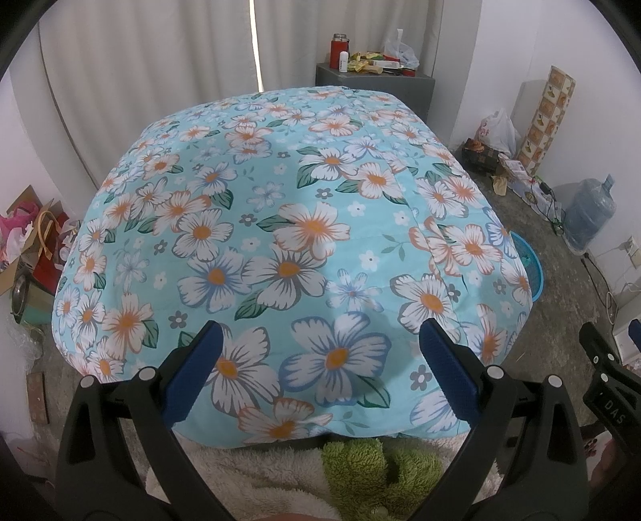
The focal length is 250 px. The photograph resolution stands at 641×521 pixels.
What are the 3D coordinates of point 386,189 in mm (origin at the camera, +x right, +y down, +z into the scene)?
(74, -76, 269)

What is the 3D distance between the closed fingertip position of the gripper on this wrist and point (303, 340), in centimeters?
4.6

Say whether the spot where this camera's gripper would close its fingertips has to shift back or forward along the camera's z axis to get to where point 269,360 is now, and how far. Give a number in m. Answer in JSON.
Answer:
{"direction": "forward", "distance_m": 0.026}

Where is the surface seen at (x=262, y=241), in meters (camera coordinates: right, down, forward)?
(-0.056, -0.015, 0.228)

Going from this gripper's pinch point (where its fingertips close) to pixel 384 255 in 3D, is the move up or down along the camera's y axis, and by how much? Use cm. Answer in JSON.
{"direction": "up", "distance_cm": 3.5}

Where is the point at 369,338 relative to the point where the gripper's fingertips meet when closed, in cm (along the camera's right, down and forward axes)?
(3.5, 2.4, 3.9)

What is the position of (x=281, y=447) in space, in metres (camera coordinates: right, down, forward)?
(-0.033, 0.155, 0.155)

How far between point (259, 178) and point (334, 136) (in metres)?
0.141

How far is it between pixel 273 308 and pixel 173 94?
121.6cm

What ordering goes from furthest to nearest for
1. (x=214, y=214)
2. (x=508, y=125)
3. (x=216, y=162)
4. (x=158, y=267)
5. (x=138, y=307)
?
(x=508, y=125) > (x=216, y=162) > (x=214, y=214) > (x=158, y=267) > (x=138, y=307)

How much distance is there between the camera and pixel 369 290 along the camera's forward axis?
7.81 inches

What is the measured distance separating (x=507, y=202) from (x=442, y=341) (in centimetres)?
133.6

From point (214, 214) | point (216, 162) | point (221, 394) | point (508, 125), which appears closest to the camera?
point (221, 394)

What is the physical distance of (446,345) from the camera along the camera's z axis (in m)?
0.084

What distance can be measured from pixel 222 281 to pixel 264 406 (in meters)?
0.112

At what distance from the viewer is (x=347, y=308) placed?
7.38 inches

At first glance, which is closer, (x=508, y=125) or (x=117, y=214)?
(x=117, y=214)

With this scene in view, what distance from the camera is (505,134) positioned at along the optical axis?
1.056 m

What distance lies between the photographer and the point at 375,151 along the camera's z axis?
31.5cm

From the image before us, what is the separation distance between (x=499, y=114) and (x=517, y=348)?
1.332m

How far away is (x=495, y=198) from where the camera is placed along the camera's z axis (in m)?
1.011

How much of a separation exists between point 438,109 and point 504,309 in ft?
4.706

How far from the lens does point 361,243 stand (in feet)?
0.741

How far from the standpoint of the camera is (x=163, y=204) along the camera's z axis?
25.7 centimetres

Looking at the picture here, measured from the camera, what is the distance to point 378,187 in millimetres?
270

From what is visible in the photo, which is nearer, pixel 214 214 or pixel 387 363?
pixel 387 363

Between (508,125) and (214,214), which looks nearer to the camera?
(214,214)
